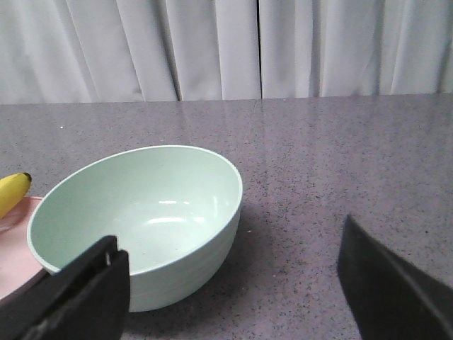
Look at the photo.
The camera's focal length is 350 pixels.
- Suppose a fan blew on the pink plate seen at x=21, y=270 from the side that faces the centre of the picture. Which way would it get pushed, left or right?
- left
- If the pink plate seen at x=21, y=270 swapped spots with whatever lies at the centre of the frame, would the pink plate seen at x=21, y=270 head right or left?
- right
